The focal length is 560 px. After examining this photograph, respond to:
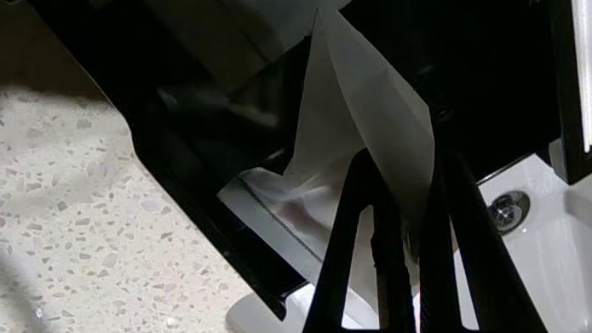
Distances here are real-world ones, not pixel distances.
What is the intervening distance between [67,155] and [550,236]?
503mm

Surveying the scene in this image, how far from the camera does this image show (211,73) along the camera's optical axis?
17.0 cm

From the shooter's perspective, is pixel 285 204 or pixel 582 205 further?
pixel 582 205

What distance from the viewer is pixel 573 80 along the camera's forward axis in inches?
6.42

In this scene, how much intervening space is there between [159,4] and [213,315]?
0.161 meters

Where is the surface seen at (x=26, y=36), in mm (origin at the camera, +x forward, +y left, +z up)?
(178, 80, 39)

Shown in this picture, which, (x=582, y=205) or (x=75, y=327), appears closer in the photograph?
(x=75, y=327)

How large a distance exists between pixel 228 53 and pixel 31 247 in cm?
11.3

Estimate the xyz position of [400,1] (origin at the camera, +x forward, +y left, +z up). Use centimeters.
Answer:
(18.4, -3.5, 5.5)

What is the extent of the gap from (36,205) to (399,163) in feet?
0.495

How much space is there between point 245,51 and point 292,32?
1.5 centimetres

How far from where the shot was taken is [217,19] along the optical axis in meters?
0.161

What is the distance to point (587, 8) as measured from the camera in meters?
0.152

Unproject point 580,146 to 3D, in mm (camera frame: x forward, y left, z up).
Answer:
(176, -95, 7)

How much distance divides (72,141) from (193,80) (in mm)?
58

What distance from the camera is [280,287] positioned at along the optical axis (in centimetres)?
18.7

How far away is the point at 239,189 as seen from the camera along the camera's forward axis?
6.81 inches

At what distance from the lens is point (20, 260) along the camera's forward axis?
22.1cm

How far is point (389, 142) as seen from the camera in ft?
0.375

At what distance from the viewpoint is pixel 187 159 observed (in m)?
0.170

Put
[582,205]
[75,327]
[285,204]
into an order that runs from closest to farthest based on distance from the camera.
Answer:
[285,204]
[75,327]
[582,205]

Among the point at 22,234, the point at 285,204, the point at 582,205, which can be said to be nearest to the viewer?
the point at 285,204
